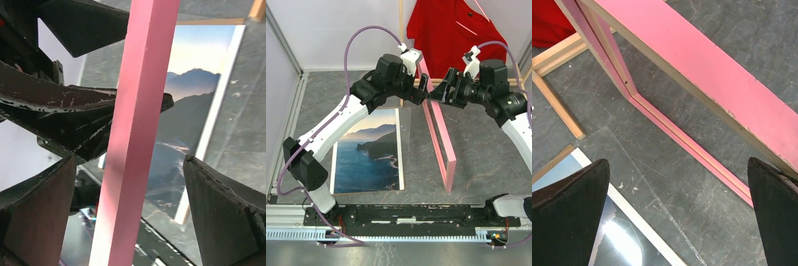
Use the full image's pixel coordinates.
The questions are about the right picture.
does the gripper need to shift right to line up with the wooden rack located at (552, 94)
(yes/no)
No
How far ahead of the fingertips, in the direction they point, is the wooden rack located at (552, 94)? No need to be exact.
~22 centimeters
